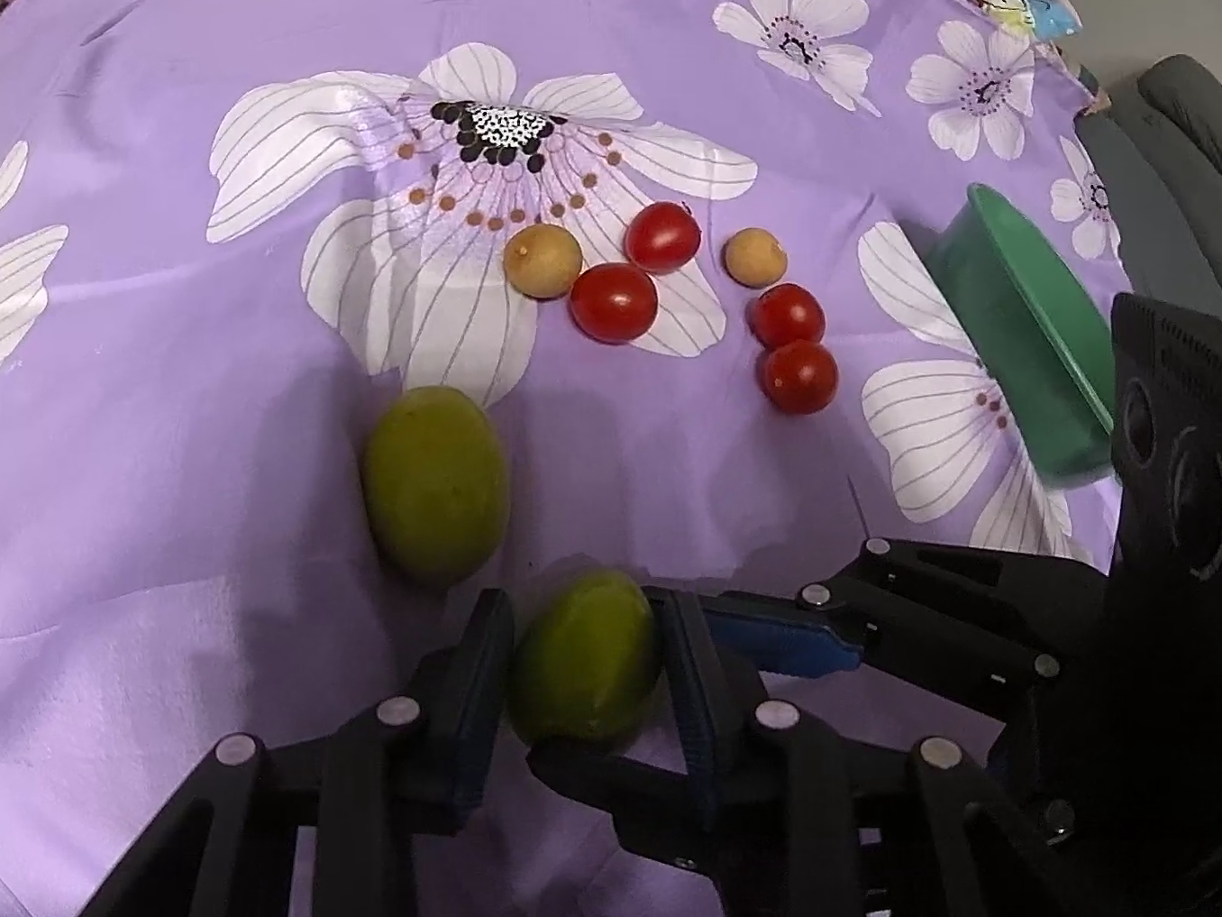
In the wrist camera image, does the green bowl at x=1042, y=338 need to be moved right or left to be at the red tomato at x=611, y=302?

Left.

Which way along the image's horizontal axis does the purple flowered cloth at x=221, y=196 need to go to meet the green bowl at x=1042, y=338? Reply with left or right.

Right.

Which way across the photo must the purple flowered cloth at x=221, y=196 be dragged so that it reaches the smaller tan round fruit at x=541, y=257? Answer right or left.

Right.

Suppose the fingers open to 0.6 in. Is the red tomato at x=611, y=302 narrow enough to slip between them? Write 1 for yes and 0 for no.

0

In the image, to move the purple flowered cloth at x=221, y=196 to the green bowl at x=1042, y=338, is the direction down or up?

Down.

